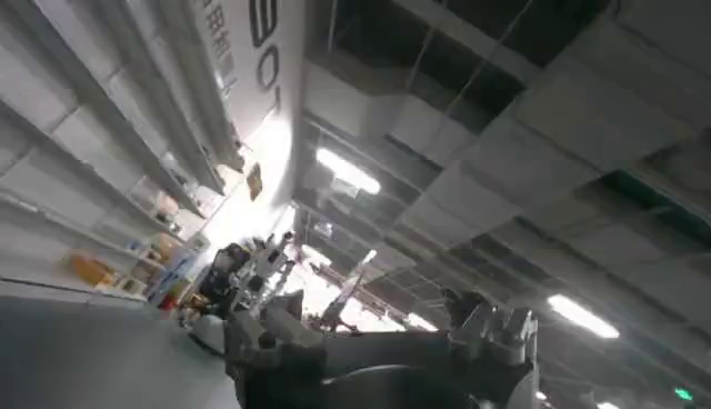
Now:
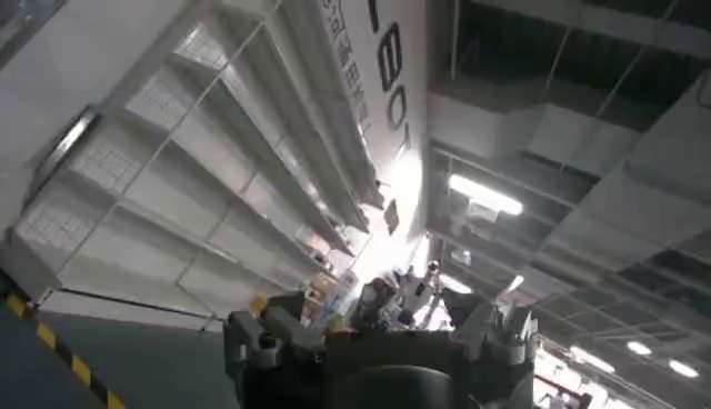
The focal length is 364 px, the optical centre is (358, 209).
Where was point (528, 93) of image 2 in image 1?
[395, 81]
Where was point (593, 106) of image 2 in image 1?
[444, 104]
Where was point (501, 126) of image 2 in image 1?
[369, 107]
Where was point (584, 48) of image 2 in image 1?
[444, 50]
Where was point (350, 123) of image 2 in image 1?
[206, 72]
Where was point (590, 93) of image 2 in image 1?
[444, 92]
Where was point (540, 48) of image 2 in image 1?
[409, 40]
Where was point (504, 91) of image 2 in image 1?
[375, 75]
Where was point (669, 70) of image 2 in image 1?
[500, 85]
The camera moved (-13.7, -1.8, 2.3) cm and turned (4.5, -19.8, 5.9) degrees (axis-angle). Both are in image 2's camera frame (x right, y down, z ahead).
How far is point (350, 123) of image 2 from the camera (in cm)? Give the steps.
Same point in image 1: (206, 72)
Lens distortion: small
Without the rotation = (206, 72) rotated by (-4.5, 19.8, -5.9) degrees = (331, 122)
Shift in x = 331 − 350 = -19 px
Pixels from centre = 331 − 358 = -27 px
Depth = (focal length × move right − pixels from centre × move ahead) ÷ shift = (364 × (-13.7) − (-27) × 2.3) ÷ (-19) = (-4986.8 − (-62.1)) ÷ (-19) = -4924.7 ÷ (-19) = 259.2 cm
